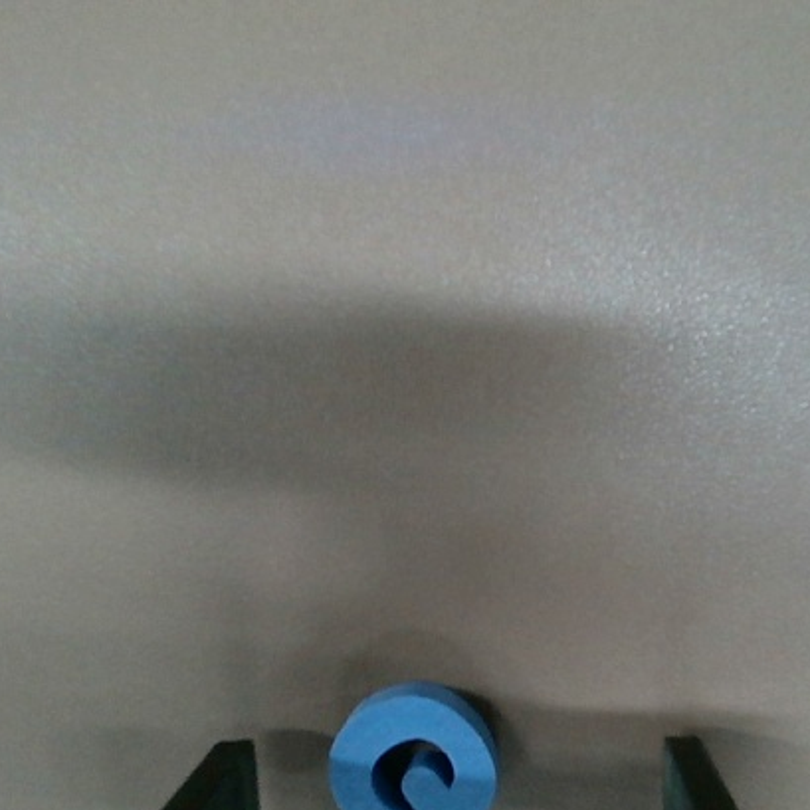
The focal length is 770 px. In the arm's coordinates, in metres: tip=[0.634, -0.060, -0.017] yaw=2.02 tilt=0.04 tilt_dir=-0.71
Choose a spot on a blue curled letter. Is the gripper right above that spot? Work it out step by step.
Blue curled letter: pixel (412, 765)
Going straight down, the gripper lands at: (460, 757)
Gap right in the image ≈ -0.007 m
Gap up in the image ≈ 0.007 m
Image right, in the arm's axes = (cos(yaw), sin(yaw)) = (cos(2.02), sin(2.02)) = (-0.434, 0.901)
Image up, in the arm's axes = (-sin(yaw), cos(yaw)) = (-0.901, -0.434)
Move = gap right · image right + gap up · image up = -0.007 · (-0.434, 0.901) + 0.007 · (-0.901, -0.434) = (-0.003, -0.009) m
Target = tip + move = (0.634, -0.060) + (-0.003, -0.009) = (0.631, -0.069) m
Distance to move = √((-0.003)² + (-0.009)²) = 0.009 m
Lined up (within 0.02 m)? 0.009 < 0.02, so yes
